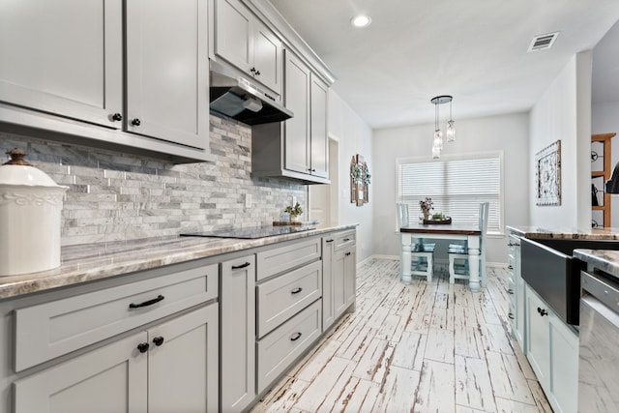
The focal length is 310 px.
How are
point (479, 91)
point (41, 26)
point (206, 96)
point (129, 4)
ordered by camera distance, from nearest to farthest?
point (41, 26)
point (129, 4)
point (206, 96)
point (479, 91)

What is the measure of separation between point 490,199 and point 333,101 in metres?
3.40

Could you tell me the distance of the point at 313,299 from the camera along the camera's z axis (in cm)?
223

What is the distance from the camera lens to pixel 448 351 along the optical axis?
2.30m

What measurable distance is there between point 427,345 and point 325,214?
2.34m

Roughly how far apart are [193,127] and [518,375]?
2459mm

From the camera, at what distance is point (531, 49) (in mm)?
3191

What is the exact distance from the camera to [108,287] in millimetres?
930

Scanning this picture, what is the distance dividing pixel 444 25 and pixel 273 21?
1558mm

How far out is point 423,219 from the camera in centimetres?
529

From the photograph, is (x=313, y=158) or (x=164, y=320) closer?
(x=164, y=320)

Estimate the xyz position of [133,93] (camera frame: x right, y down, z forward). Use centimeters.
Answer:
(-76, -49, 134)

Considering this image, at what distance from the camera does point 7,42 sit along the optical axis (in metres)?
0.96

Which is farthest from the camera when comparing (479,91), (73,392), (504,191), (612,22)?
(504,191)

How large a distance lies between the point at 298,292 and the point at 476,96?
4.13 m

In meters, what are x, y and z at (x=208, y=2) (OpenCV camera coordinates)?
(-0.56, -1.13, 1.73)

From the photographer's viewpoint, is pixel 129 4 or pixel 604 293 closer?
pixel 604 293

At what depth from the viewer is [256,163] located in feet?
8.46

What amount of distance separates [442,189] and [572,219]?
257 cm

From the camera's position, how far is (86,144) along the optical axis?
4.62 feet

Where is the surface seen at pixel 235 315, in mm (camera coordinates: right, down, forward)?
(-345, 509, 1448)

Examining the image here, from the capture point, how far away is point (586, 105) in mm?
3215

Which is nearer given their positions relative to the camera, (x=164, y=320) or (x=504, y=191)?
(x=164, y=320)
